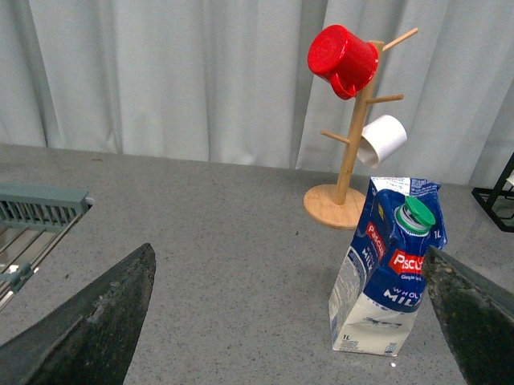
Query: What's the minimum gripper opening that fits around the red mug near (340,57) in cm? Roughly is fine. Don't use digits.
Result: nine centimetres
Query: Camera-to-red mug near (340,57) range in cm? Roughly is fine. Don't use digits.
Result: forty centimetres
